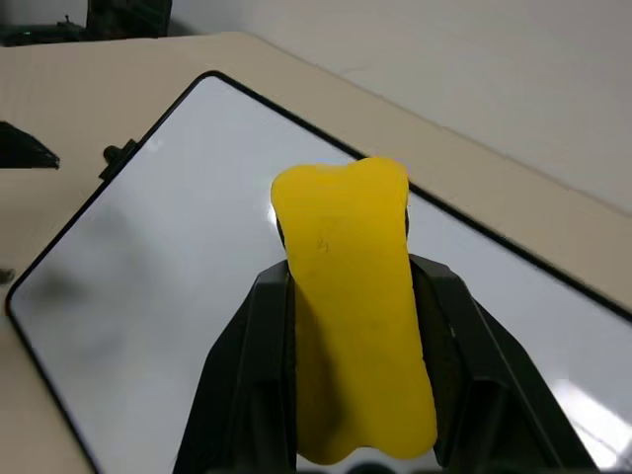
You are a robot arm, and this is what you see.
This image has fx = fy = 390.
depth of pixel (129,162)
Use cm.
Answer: Around 20.9 cm.
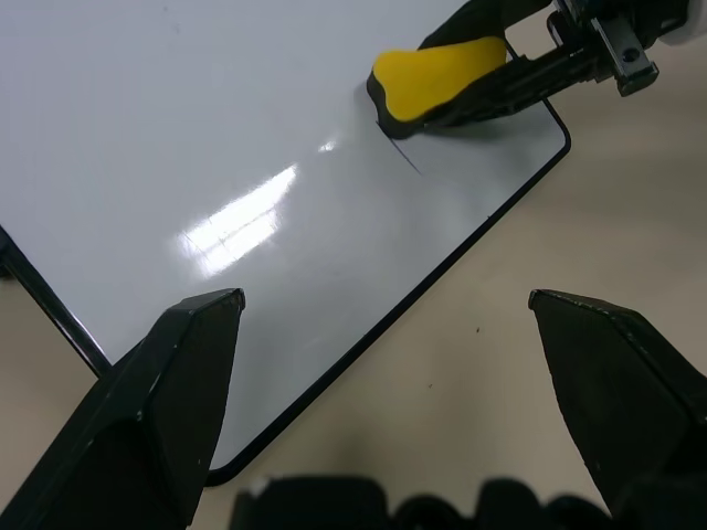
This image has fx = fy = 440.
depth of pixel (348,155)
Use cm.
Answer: Around 17.9 cm.
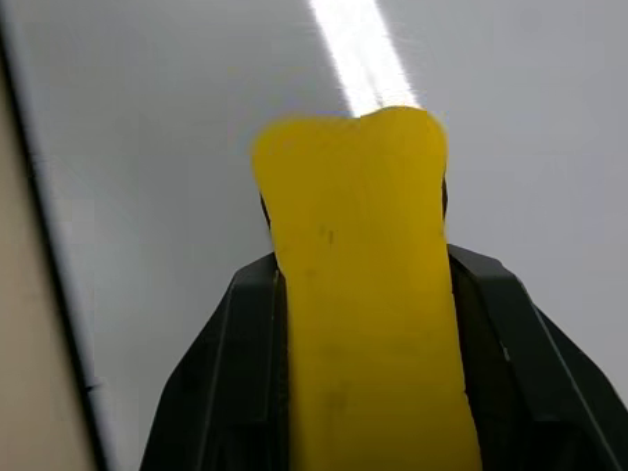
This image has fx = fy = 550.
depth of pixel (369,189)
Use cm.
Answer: Around 8.5 cm.
